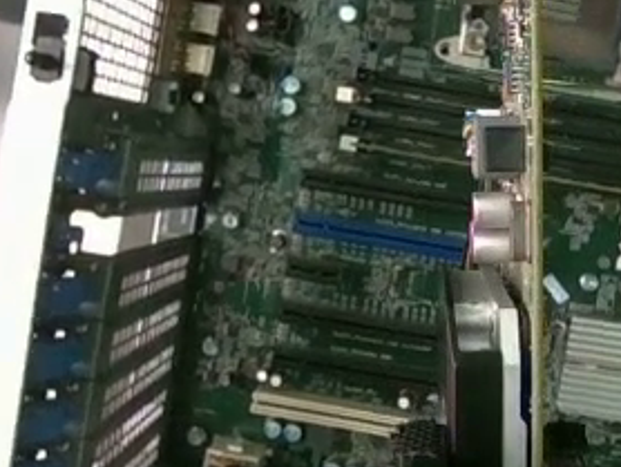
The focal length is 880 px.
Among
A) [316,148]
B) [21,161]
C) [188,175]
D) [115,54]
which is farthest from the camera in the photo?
[316,148]

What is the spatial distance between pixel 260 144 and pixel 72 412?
14.8cm

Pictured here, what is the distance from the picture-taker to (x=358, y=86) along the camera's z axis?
1.267 ft

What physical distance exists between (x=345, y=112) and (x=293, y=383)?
4.94 inches

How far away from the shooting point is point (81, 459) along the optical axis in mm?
315

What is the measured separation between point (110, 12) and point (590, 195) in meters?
0.215

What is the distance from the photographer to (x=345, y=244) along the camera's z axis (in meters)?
0.402

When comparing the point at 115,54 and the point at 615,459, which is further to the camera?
the point at 615,459

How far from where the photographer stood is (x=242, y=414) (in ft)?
1.365

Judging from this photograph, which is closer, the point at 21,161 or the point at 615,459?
the point at 21,161

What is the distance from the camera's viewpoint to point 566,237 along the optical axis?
15.26 inches

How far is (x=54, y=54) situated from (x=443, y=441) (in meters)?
0.174

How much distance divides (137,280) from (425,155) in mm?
136

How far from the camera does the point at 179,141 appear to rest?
1.187 feet

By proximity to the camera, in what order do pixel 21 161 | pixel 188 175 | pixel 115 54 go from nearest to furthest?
pixel 21 161 → pixel 115 54 → pixel 188 175

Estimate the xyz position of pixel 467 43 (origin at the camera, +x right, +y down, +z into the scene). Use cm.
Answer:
(7.0, -8.5, 38.3)

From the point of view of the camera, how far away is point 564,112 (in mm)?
382

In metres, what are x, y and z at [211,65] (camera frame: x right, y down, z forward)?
(-0.042, -0.073, 0.391)

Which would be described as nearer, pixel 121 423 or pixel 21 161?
pixel 21 161

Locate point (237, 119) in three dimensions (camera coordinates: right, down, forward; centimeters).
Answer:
(-3.2, -5.2, 40.6)

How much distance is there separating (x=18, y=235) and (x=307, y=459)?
7.76 inches

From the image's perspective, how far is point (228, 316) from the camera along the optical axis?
414mm

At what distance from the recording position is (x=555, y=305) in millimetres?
391
